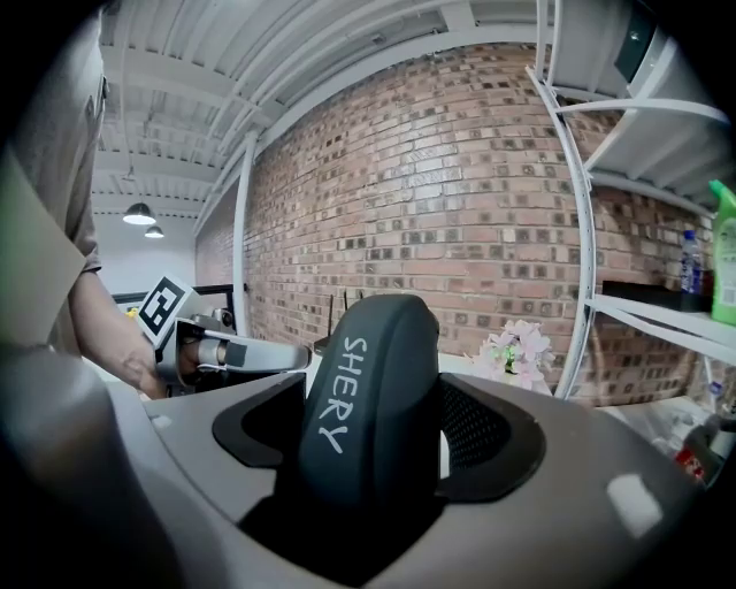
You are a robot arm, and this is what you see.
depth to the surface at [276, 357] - 0.14 metres
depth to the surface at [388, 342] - 0.09 metres
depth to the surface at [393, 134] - 0.65 metres
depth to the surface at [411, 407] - 0.08 metres
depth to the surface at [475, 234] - 0.54 metres
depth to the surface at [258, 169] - 1.37 metres
